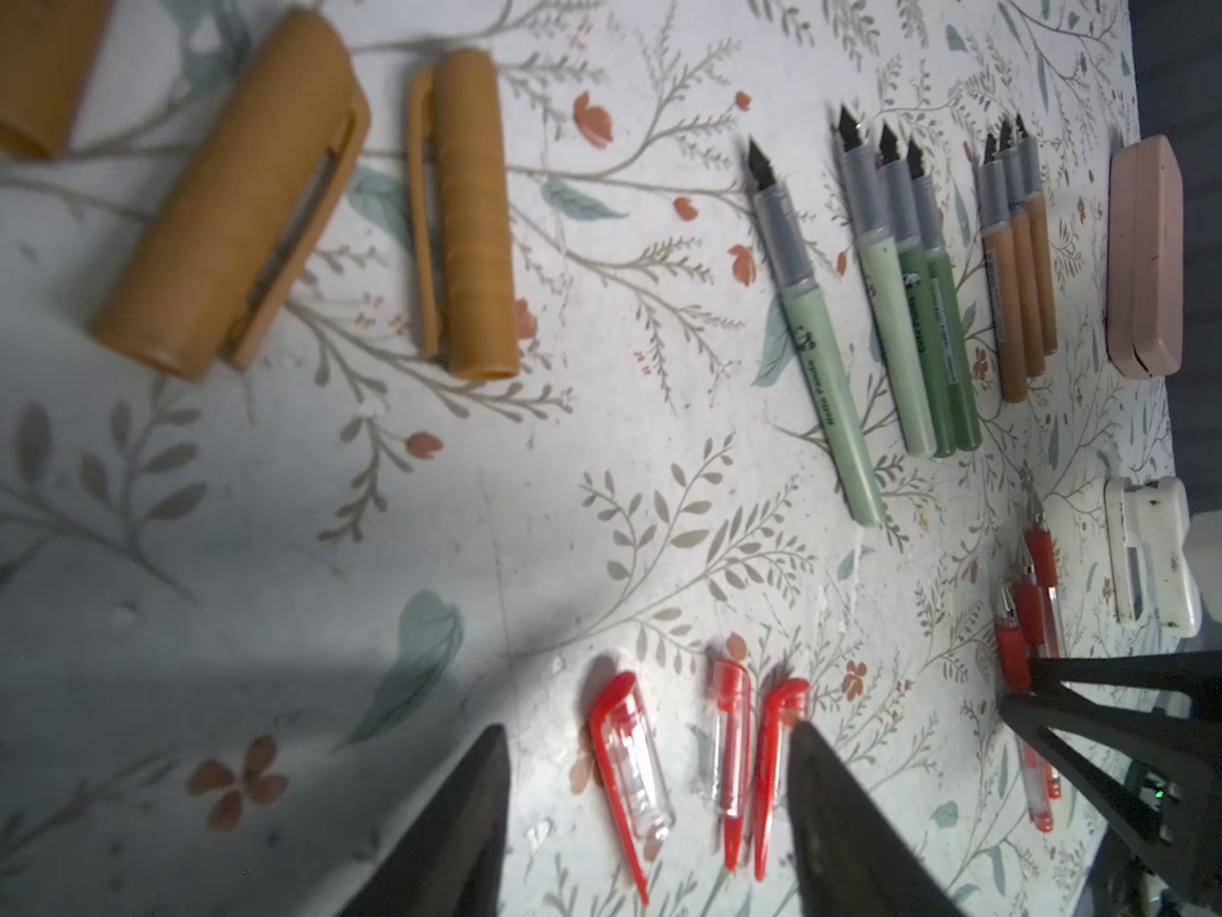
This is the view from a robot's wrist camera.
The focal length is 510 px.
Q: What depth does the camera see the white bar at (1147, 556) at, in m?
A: 0.352 m
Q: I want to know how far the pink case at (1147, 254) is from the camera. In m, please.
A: 0.368 m
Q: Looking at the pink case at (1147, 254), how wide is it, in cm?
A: 5.6 cm
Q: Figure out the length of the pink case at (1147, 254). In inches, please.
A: 6.7 in
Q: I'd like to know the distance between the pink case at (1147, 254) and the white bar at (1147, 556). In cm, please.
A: 20.1 cm
